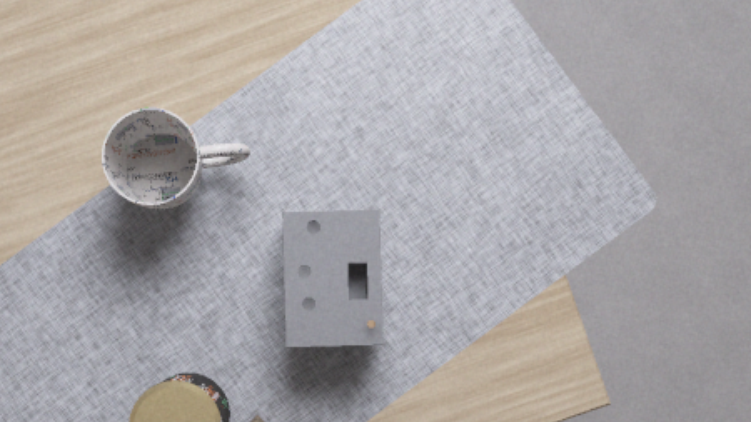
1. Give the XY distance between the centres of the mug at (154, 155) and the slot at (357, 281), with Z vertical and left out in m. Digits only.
0.178
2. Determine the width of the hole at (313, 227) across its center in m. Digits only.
0.010
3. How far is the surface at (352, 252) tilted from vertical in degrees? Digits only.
90
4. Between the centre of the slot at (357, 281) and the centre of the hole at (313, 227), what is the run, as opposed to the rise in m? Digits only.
0.052
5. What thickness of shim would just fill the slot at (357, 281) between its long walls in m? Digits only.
0.015
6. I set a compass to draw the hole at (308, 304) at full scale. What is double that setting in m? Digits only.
0.010
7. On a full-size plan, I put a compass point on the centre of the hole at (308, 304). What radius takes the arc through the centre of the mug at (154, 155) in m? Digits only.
0.159
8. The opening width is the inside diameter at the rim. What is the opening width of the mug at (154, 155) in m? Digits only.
0.068
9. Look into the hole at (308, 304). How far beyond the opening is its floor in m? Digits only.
0.005
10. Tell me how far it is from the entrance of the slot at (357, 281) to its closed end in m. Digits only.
0.027
